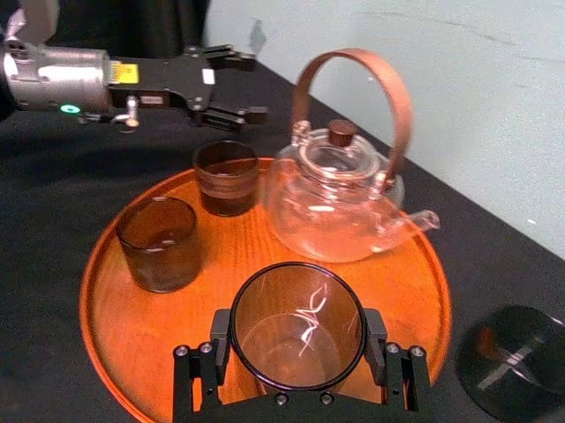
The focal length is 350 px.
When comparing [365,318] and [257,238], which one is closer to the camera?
[365,318]

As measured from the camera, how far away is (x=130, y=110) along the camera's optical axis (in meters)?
0.324

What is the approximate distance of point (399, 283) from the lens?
1.100 ft

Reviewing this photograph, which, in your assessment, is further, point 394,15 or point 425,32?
point 394,15

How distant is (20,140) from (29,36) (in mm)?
271

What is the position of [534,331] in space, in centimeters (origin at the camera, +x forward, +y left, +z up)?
(26.3, -19.1, -8.8)

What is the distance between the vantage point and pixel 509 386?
8.98 inches

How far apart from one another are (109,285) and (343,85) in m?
0.483

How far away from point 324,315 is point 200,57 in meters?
0.295

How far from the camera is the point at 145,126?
53.8 cm

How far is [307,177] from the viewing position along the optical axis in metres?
0.320

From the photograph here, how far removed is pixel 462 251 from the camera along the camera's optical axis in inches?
14.93

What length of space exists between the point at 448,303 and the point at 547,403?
98mm

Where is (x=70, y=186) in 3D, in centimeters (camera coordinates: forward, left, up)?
(42.0, 26.1, 3.7)

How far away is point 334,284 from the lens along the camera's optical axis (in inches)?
7.46

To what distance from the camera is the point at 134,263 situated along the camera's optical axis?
288mm

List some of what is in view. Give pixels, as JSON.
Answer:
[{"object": "glass", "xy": [298, 324]}]
